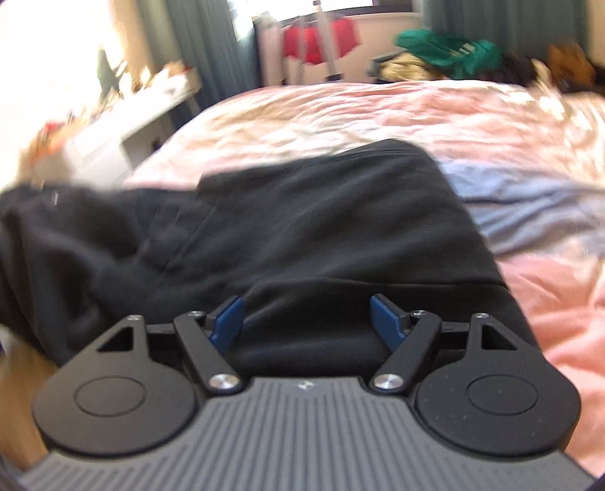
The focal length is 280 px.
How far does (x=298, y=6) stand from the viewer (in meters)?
1.405

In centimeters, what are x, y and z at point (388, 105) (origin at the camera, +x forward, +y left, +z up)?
(50.3, -16.0, 26.0)

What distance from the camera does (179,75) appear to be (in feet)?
4.785

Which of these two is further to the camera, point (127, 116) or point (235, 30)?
point (235, 30)

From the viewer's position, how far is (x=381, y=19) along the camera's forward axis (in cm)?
129.6

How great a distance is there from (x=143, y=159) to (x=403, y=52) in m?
1.793

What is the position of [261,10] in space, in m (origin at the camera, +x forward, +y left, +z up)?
(1.452, 0.318, 1.540)

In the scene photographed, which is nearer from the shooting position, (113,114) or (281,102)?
(281,102)

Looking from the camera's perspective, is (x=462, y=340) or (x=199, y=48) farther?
(x=199, y=48)

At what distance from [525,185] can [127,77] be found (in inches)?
81.49

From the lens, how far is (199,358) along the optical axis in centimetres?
6.7

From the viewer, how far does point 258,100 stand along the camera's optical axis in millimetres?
605

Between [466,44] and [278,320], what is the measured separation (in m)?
1.717

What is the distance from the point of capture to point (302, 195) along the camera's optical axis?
0.773 ft

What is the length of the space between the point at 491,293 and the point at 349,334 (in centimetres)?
9.9

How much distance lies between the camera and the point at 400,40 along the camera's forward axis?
46.49 inches

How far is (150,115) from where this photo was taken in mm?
1279

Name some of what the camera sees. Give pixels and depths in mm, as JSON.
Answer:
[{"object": "wide bed", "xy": [379, 117], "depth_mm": 472}]
